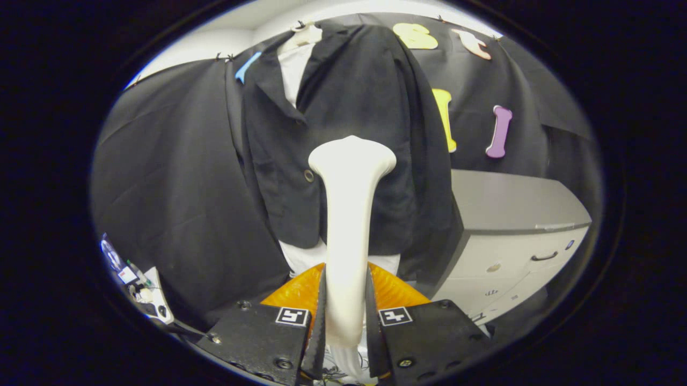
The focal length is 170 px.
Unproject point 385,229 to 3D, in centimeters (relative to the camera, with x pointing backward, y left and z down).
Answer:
(-31.8, -6.9, 7.3)

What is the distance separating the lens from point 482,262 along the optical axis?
246 mm

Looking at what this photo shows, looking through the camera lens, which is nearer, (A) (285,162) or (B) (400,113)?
(B) (400,113)

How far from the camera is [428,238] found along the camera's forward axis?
0.359m

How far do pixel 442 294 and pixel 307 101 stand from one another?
1.969ft

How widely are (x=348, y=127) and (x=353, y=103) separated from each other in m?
0.052

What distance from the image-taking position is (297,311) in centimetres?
6.3

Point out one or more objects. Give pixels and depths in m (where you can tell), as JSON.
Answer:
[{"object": "grey drawer cabinet", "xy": [510, 231]}, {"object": "dark woven jacket", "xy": [343, 107], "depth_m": 0.259}, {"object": "cream-white plastic garment steamer", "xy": [348, 225], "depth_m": 0.130}]

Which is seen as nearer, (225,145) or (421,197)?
(421,197)

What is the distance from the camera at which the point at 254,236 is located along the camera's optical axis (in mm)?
1018

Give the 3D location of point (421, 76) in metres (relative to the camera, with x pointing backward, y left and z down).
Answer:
(-0.222, -0.135, -0.253)

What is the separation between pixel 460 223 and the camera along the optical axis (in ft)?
0.803

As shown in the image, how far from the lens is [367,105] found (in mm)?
249

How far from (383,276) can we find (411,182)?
217 millimetres

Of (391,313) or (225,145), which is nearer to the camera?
(391,313)

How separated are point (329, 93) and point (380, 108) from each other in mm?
96

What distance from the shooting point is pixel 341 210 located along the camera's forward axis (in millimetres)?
137

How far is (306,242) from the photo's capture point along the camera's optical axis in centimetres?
39.1
